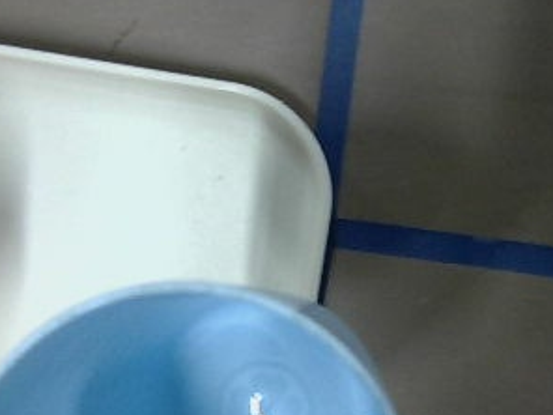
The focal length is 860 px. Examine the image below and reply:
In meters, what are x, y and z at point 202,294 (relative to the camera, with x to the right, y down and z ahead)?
(-0.015, 0.018, 0.185)

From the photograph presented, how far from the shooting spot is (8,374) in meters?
0.17

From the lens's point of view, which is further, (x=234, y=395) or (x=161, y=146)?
(x=161, y=146)

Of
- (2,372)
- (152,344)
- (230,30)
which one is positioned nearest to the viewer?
(2,372)

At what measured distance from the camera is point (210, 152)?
27.3 cm

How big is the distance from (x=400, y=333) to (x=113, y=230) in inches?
3.86

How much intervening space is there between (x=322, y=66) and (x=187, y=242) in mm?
70

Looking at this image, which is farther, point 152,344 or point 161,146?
point 161,146

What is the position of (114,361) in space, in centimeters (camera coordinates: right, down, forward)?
(-3.5, 3.4, 19.7)

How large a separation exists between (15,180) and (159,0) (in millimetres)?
74

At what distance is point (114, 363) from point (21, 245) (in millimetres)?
104

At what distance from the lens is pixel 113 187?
11.02 inches

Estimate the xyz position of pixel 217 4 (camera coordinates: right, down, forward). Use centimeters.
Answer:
(-1.8, -6.3, 26.7)

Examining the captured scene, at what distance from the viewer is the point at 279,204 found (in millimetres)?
272

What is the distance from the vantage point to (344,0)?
261 mm

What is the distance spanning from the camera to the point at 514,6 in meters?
0.26

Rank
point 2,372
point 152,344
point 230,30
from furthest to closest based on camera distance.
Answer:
1. point 230,30
2. point 152,344
3. point 2,372

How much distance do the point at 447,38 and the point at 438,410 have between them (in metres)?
0.12

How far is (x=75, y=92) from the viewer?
0.903ft

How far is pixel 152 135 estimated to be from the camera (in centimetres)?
27.5

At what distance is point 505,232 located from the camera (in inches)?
10.57

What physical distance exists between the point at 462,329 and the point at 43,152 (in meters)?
0.14

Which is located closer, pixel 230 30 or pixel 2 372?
pixel 2 372
